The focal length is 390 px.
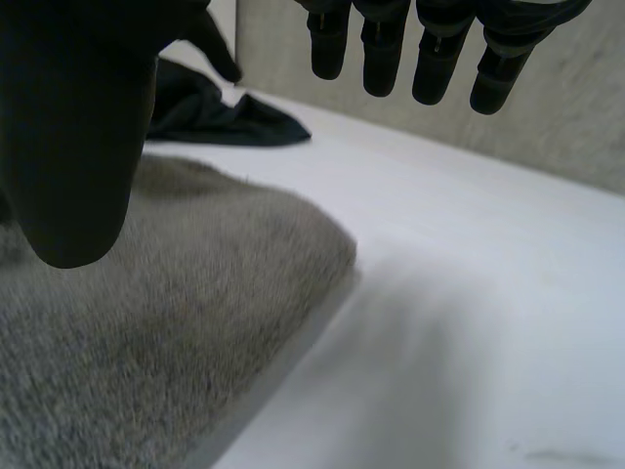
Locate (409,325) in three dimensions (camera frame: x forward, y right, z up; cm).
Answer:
(23.6, 6.2, -5.8)

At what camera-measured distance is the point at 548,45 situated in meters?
0.537

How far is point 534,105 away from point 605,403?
0.497 metres

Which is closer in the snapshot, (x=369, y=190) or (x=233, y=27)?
(x=369, y=190)

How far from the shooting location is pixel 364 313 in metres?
0.242

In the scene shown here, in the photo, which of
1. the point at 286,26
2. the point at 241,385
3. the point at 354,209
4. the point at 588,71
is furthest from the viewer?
the point at 286,26

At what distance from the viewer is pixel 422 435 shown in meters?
0.174

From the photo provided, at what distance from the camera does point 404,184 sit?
45.4cm

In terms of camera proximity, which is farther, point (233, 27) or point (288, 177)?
point (233, 27)

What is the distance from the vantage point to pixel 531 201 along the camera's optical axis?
462 millimetres

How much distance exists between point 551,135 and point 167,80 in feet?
1.795

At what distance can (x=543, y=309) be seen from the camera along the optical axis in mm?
266

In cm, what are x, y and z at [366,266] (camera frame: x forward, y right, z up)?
(28.8, 4.3, -2.6)

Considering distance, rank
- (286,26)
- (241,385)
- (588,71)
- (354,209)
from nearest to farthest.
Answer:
1. (241,385)
2. (354,209)
3. (588,71)
4. (286,26)

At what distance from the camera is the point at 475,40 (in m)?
0.592

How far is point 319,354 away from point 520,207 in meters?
0.338

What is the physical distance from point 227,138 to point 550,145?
475 millimetres

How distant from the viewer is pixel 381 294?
26.0 cm

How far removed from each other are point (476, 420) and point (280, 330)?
0.105 meters

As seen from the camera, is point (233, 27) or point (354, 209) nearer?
point (354, 209)

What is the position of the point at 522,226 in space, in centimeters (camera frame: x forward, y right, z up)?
(38.9, 21.8, 0.5)

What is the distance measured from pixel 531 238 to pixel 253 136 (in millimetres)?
350

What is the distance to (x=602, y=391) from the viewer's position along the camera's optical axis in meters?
0.208
